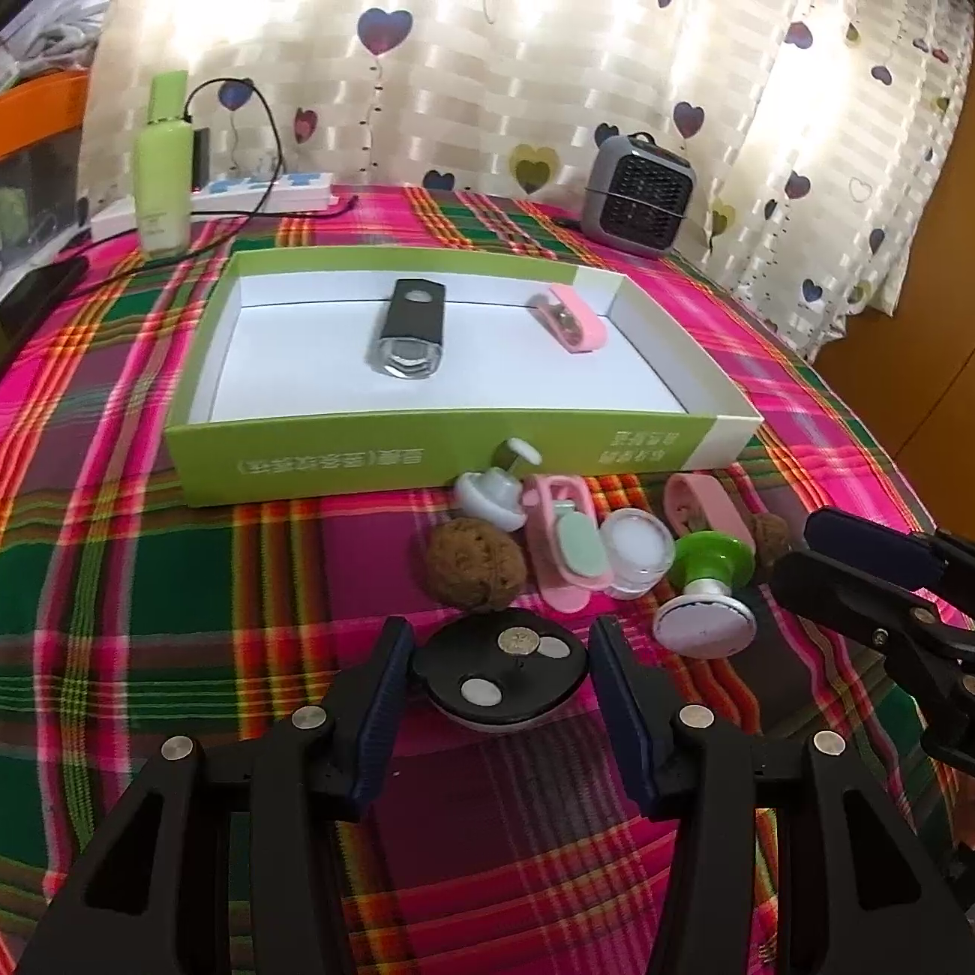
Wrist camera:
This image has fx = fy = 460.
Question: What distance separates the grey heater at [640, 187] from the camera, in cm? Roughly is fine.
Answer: 38 centimetres.

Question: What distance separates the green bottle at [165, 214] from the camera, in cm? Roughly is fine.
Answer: 22 centimetres.

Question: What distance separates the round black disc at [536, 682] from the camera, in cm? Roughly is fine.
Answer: 10 centimetres.

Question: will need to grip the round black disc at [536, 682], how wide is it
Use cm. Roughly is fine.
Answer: 4 centimetres.

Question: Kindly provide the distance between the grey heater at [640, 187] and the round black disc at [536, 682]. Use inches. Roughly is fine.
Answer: 19 inches.

